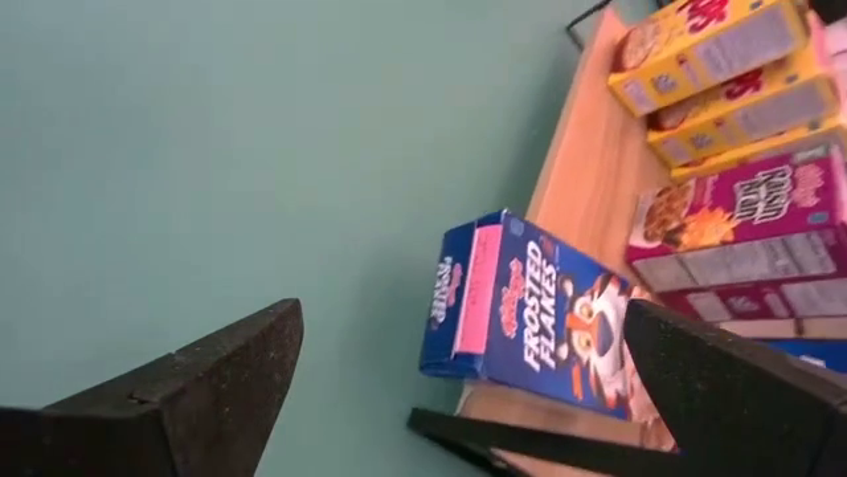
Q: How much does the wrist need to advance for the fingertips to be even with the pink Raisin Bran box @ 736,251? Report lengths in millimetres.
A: around 151 millimetres
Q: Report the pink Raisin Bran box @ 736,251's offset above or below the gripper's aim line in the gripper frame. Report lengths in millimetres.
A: down 39 millimetres
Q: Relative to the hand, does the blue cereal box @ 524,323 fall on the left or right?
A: right
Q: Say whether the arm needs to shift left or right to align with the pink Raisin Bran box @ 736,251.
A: right
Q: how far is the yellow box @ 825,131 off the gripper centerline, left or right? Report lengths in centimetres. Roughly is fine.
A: right 28 centimetres
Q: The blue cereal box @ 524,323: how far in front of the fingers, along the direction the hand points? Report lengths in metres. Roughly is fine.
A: around 0.06 metres
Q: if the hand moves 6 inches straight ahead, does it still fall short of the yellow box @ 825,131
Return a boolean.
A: true
